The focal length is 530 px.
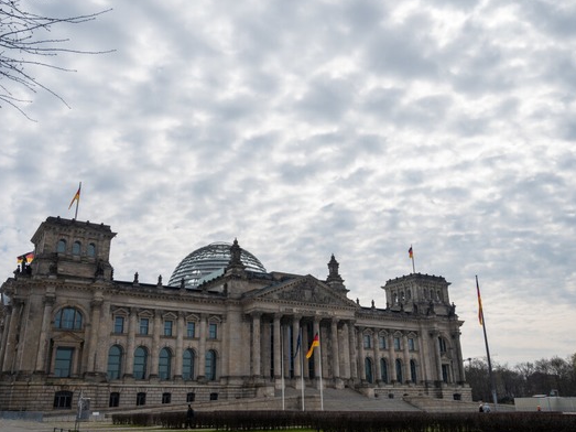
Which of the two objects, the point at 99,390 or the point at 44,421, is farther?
the point at 99,390

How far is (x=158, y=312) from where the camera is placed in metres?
69.9

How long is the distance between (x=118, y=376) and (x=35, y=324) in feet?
39.5

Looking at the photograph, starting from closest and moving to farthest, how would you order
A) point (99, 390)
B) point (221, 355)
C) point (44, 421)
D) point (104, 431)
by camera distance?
1. point (104, 431)
2. point (44, 421)
3. point (99, 390)
4. point (221, 355)

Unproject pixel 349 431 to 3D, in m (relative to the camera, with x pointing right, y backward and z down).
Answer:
(3.47, -29.76, 12.16)

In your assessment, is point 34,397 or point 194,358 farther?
point 194,358

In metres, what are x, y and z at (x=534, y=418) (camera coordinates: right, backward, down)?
(10.64, -23.03, 8.73)

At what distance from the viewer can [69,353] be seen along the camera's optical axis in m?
62.7

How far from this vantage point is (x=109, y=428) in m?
40.8

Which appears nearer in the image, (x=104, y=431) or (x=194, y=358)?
(x=104, y=431)

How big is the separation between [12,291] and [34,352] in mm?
9758

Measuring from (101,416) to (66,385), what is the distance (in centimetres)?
963

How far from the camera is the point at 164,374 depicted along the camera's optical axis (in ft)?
226

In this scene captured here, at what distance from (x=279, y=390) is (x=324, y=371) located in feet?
32.5

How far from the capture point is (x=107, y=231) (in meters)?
71.6

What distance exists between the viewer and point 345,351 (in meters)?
79.7

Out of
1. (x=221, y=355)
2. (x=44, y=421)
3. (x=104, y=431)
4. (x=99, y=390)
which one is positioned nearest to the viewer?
(x=104, y=431)

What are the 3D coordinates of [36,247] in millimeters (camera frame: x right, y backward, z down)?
(-34432, -71114, 4302)

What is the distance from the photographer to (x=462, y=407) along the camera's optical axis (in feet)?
230

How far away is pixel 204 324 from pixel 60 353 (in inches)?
746

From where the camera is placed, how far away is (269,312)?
242ft

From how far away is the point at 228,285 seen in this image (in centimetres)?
7652

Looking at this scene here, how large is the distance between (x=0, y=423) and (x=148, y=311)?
25887mm
